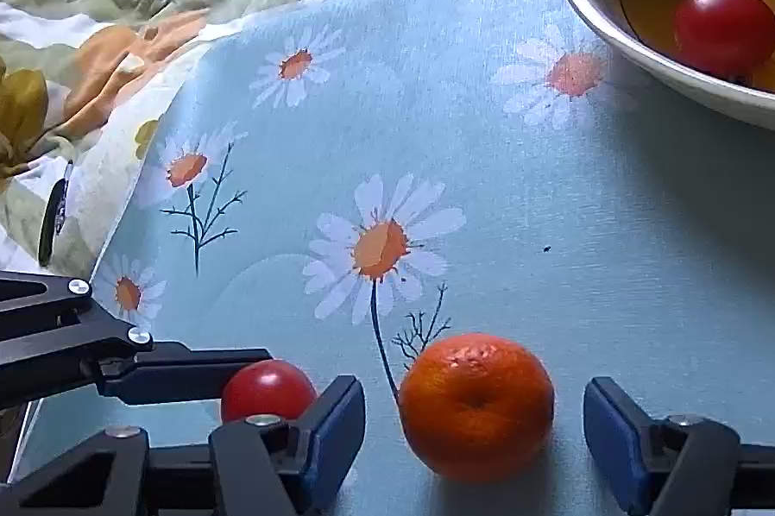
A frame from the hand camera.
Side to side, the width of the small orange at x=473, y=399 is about 3.6 centimetres.
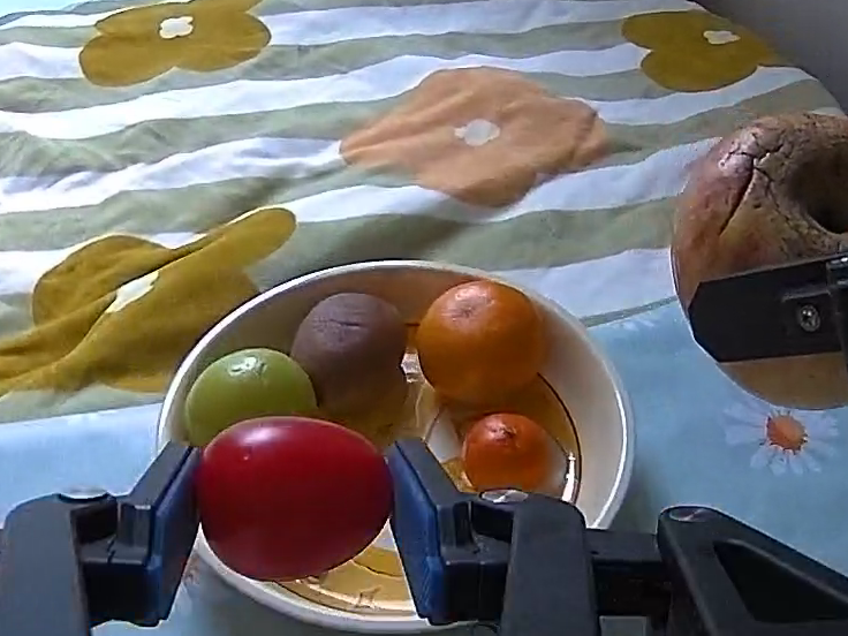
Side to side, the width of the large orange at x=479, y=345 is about 5.7 centimetres.
